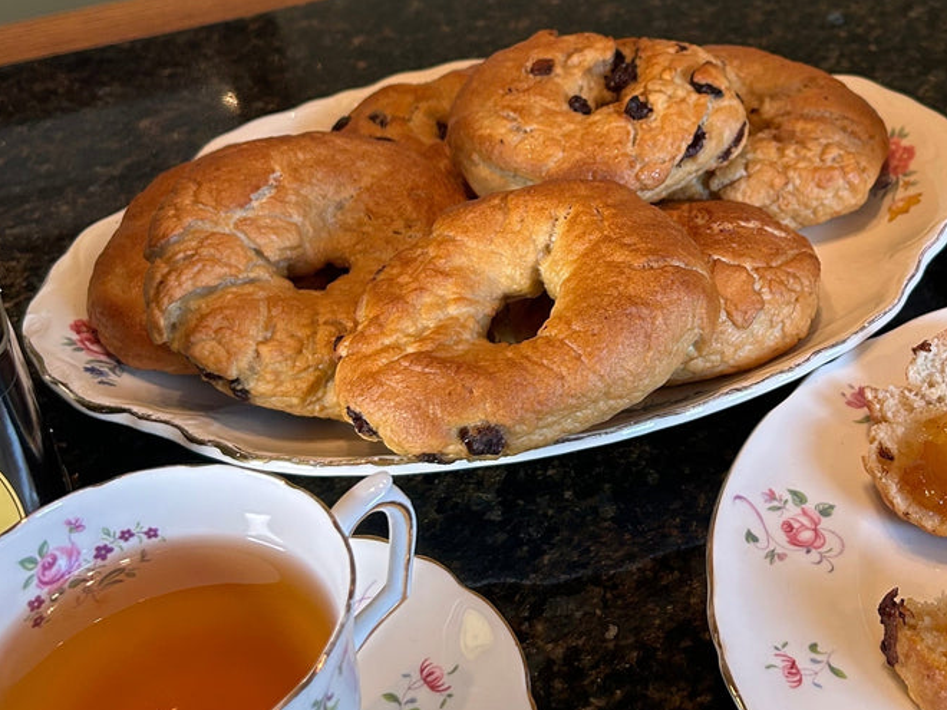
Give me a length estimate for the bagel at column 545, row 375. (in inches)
~4.0 in
